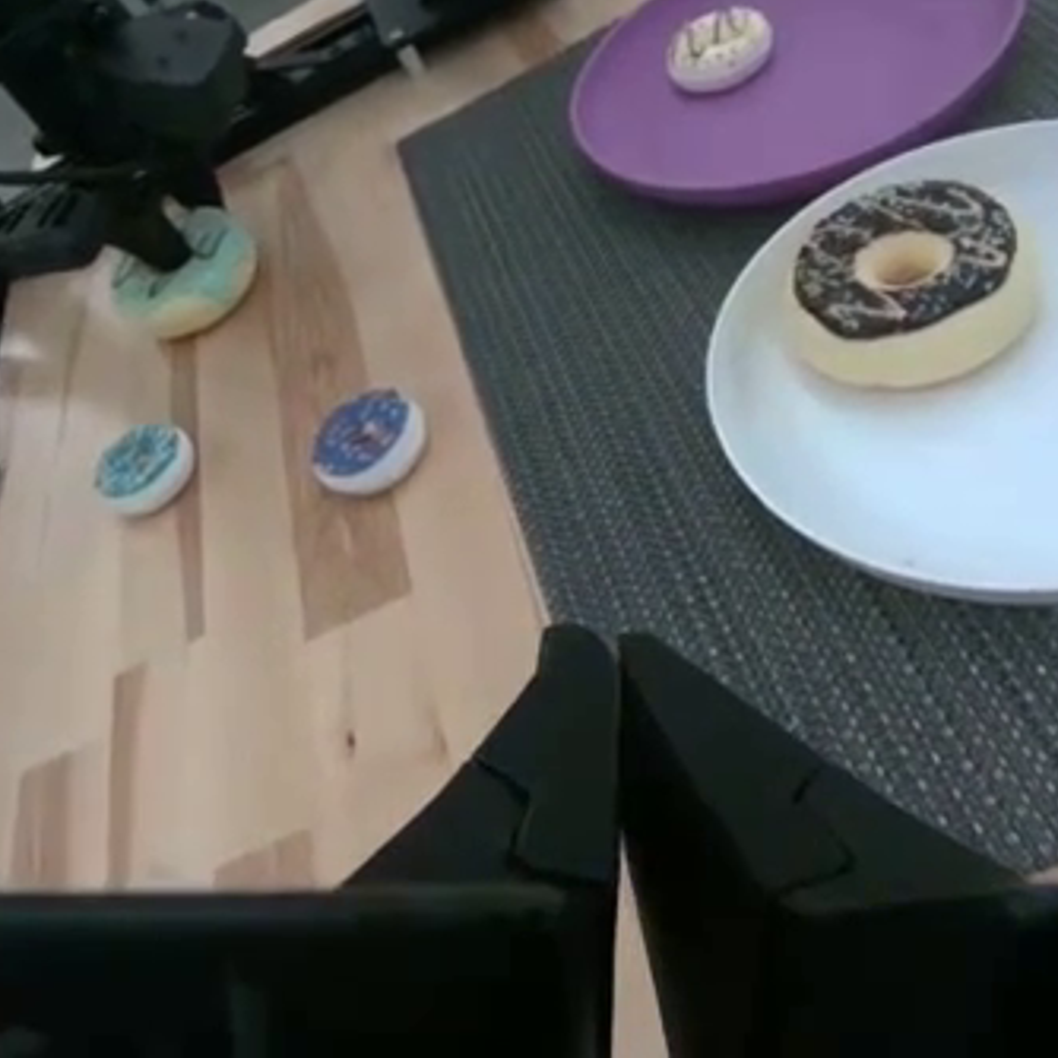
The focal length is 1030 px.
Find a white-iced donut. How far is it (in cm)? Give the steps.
Pixel: (717, 55)
Endpoints: (669, 50), (771, 50)
Span in the image = 771 - 669 = 102 px
Physical span ~ 4.8 cm
Depth = focal length * physical span / span in the image = 1030 * 4.8 / 102 = 48.5 cm
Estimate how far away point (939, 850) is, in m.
0.06
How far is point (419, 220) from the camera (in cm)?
53.1
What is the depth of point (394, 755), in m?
0.34
